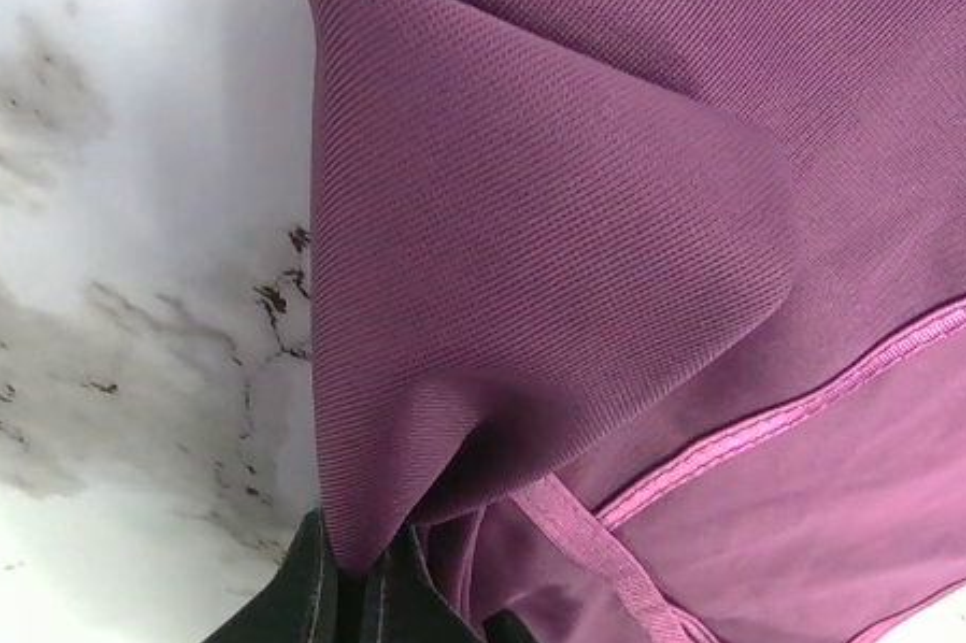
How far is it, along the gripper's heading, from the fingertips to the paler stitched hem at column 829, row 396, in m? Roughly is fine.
roughly 0.03m
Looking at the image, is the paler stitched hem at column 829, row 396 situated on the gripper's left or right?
right
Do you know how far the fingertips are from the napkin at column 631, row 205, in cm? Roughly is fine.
roughly 8cm
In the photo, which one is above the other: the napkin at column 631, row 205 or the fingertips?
the napkin at column 631, row 205
